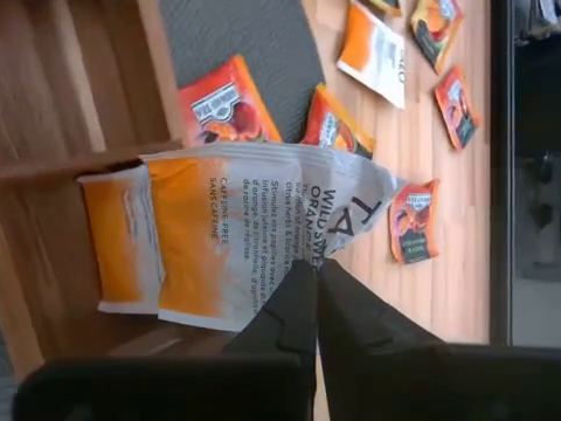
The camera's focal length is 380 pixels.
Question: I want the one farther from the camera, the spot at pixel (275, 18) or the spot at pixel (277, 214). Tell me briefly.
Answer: the spot at pixel (275, 18)

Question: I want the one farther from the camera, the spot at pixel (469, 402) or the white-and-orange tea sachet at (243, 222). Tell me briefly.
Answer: the white-and-orange tea sachet at (243, 222)

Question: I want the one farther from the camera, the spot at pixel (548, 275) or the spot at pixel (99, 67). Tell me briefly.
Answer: the spot at pixel (548, 275)

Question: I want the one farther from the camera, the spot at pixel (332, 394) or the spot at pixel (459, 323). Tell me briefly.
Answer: the spot at pixel (459, 323)

